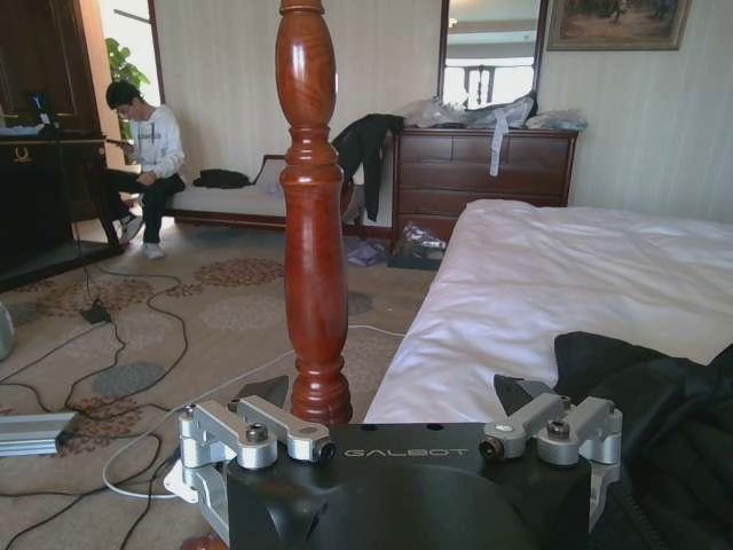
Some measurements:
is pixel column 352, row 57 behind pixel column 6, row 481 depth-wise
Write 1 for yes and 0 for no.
1
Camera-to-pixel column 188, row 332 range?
2.02m
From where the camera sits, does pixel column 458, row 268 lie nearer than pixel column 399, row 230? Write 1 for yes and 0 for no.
1
